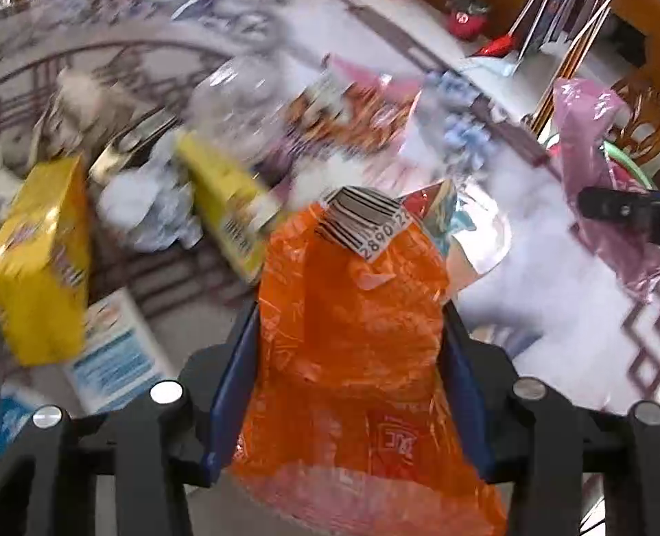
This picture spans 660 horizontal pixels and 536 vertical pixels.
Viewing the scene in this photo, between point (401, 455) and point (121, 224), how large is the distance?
186 mm

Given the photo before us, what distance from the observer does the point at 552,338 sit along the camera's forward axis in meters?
0.290

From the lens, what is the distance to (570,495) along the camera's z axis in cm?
5.2

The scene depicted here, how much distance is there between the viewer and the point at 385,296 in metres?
0.107

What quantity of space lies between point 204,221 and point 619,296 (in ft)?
1.171

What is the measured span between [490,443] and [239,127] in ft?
0.764

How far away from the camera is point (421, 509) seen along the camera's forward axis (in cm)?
11.3

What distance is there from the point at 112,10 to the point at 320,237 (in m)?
0.551

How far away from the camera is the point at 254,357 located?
0.108m

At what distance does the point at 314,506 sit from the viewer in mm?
117

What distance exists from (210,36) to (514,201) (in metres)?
0.383

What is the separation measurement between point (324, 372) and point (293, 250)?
33 mm

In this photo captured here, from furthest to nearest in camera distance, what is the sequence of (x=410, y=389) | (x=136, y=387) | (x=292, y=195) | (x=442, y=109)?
(x=442, y=109), (x=292, y=195), (x=136, y=387), (x=410, y=389)

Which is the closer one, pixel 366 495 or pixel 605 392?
pixel 366 495

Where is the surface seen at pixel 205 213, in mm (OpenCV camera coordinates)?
(-84, -35, 276)

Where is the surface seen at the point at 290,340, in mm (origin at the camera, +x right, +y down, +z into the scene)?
(-10, 19, 111)

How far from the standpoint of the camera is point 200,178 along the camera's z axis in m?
0.258

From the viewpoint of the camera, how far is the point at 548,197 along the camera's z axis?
0.372 m

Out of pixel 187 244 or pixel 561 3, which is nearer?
pixel 187 244

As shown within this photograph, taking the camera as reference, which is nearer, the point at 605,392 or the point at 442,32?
the point at 605,392

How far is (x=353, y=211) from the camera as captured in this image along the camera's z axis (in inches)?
4.45

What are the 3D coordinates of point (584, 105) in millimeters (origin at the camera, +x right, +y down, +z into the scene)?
(146, -88, 196)

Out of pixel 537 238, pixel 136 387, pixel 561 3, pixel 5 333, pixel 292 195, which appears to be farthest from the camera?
pixel 561 3
